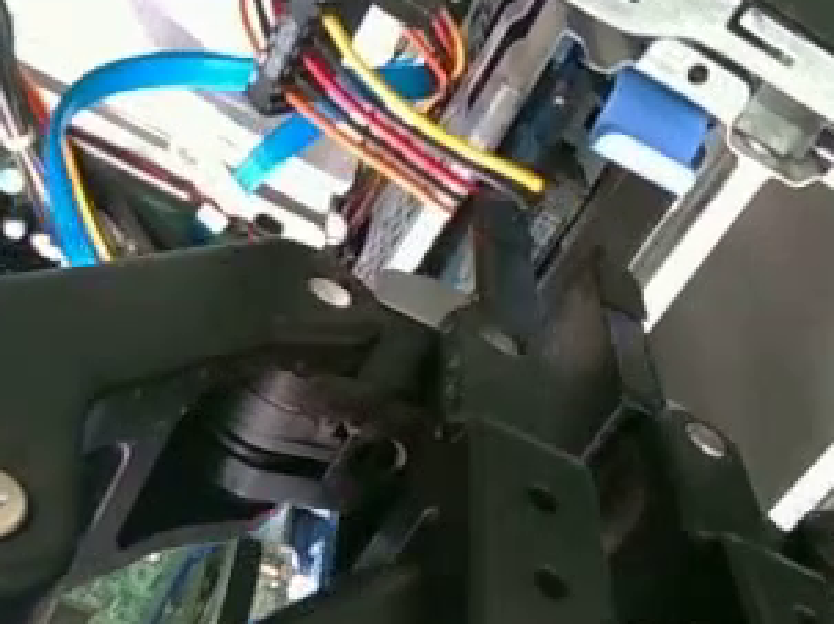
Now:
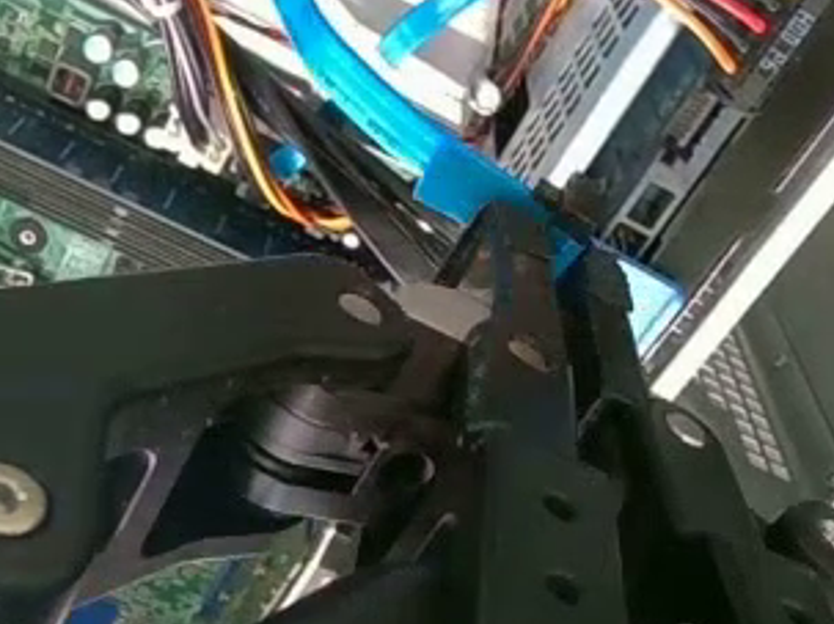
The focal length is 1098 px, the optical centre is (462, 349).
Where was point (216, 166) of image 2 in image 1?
hidden
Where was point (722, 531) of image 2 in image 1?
on the gripper
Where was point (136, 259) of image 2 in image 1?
hidden
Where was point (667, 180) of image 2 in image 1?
hidden
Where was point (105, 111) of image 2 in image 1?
out of view
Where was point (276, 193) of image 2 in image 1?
hidden
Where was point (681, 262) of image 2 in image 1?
hidden
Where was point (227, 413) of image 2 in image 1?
on the gripper
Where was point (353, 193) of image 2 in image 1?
hidden
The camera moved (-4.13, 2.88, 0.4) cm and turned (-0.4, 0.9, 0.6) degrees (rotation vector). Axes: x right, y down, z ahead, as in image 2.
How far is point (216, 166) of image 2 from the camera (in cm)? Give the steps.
Same point in image 1: hidden, so can't triangulate
Estimated depth ≈ 31.2 cm
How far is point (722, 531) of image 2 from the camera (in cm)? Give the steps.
Same point in image 1: it moves with the camera, so can't triangulate
Estimated depth ≈ 10.8 cm
